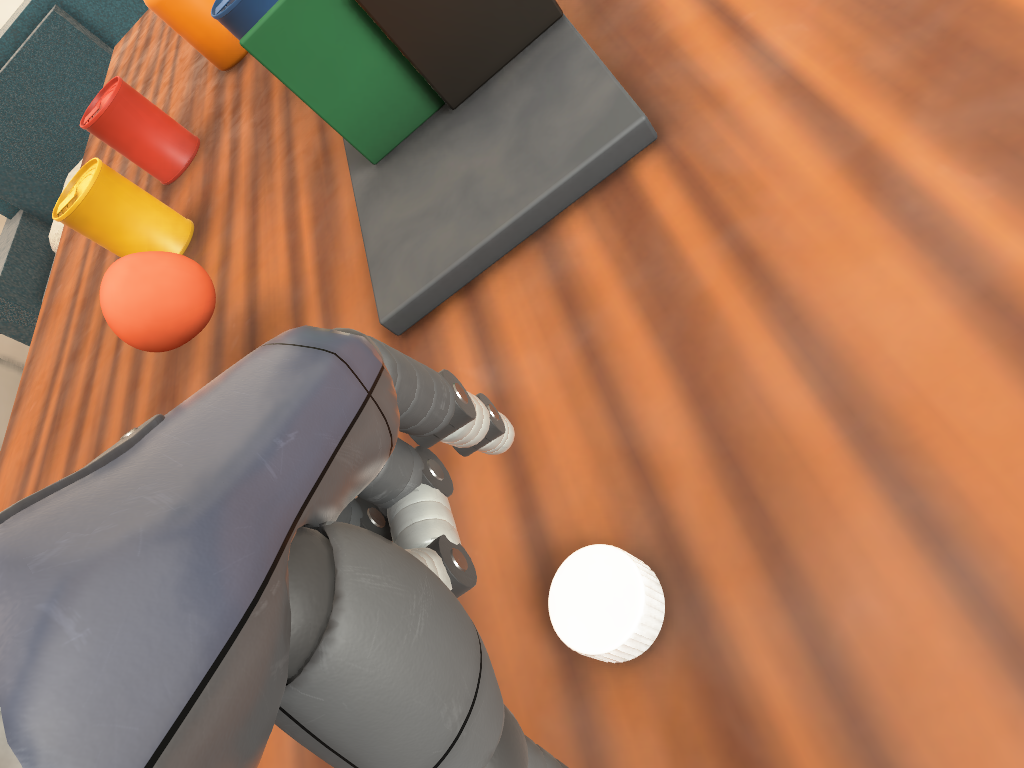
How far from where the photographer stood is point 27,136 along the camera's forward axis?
6.241 ft

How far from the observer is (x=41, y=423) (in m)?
0.60

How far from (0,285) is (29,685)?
2217 millimetres

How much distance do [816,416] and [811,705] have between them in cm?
8.3

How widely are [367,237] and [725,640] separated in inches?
11.28

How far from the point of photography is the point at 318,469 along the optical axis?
0.343 ft

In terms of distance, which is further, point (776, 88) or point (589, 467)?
point (776, 88)

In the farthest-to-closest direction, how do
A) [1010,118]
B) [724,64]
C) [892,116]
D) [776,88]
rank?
1. [724,64]
2. [776,88]
3. [892,116]
4. [1010,118]

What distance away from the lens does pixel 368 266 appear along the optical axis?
1.246 feet

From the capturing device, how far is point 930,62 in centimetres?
24.9

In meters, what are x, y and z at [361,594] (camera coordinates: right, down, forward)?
(-0.020, 0.029, 0.094)

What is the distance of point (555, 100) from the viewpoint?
0.35m

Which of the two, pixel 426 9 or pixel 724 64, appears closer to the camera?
pixel 724 64

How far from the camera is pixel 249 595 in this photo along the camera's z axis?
8.1 cm

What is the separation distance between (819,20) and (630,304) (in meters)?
0.14

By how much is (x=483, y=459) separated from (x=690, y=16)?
0.781 feet

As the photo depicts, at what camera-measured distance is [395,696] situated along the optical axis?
9.5cm

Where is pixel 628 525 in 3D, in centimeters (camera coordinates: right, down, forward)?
(4.0, 4.8, 23.7)

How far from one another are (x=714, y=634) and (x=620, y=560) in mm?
34

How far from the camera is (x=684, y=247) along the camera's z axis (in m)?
0.28

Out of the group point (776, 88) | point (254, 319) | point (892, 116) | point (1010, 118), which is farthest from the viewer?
point (254, 319)

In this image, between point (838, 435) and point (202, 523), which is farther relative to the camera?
point (838, 435)

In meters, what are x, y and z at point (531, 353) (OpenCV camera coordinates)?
(0.008, -0.013, 0.300)
